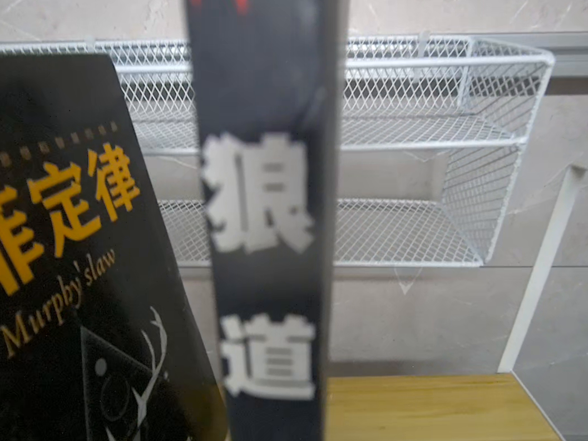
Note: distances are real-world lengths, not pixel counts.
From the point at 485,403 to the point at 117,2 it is 407 millimeters.
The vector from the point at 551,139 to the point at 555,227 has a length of 159 millimeters.
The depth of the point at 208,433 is 207 millimeters.
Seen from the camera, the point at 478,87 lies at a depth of 297 millimeters.
